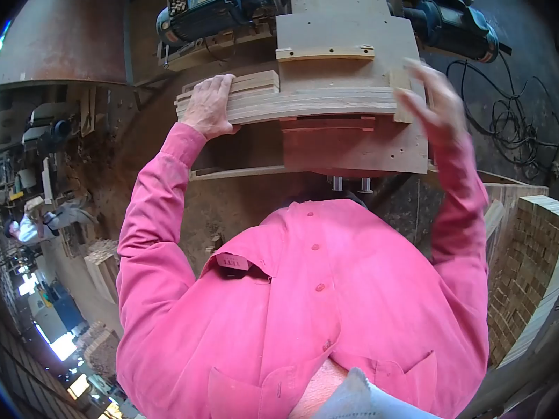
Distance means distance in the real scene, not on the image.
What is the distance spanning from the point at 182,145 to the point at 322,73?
0.333 m

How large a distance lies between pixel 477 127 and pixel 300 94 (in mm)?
1667

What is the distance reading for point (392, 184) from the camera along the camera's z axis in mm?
1325

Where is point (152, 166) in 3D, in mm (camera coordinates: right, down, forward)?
(-233, -79, 340)

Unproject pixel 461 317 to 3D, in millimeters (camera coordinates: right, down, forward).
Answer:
(235, 141, 177)

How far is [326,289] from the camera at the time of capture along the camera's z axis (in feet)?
0.801

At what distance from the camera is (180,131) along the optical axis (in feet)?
1.184

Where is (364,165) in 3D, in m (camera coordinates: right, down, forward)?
(0.187, -0.098, 0.441)

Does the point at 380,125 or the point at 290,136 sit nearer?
the point at 380,125

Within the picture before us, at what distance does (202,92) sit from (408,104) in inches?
15.24

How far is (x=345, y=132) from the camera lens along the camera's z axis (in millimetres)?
426

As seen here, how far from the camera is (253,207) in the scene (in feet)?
5.346

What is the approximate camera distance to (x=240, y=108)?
0.422 m

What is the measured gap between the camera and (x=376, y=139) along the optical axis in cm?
41.4

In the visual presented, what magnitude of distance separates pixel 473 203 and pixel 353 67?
1.217ft

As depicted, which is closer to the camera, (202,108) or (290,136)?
(202,108)

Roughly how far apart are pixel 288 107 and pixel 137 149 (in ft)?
6.985

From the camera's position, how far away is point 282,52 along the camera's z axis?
38.5 centimetres

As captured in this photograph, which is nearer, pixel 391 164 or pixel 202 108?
pixel 202 108

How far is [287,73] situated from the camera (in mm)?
417

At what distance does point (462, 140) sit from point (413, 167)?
0.600ft
